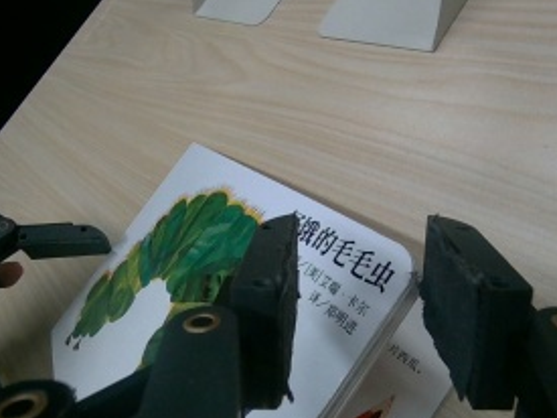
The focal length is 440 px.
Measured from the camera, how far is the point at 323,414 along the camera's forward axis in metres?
0.120

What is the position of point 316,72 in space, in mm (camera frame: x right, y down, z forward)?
(22, -78, 251)

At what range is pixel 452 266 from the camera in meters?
0.080

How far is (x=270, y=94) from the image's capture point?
265 millimetres

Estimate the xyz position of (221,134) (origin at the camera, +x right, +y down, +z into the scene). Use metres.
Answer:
(-0.034, -0.045, 0.273)

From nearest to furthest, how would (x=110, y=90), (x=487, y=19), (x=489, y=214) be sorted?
1. (x=489, y=214)
2. (x=487, y=19)
3. (x=110, y=90)

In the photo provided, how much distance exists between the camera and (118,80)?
38.4 centimetres

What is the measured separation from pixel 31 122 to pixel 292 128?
31.7 centimetres

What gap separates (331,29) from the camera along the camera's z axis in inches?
10.23

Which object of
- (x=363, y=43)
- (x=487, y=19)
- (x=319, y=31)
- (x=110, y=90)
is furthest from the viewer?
(x=110, y=90)

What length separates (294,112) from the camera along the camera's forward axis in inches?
9.71

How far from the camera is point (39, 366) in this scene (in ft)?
0.887

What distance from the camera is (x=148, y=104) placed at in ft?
1.109

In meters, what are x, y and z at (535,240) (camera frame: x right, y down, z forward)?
(0.091, 0.011, 0.147)

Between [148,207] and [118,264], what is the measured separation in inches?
1.45

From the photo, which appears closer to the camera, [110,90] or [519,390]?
[519,390]

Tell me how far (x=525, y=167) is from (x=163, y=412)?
158mm

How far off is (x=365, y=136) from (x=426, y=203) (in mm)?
50

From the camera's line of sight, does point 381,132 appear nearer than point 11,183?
Yes

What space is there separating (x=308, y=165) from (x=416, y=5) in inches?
4.10

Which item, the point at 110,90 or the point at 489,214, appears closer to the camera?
the point at 489,214

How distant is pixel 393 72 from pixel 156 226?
0.153 meters

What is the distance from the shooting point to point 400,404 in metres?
0.144
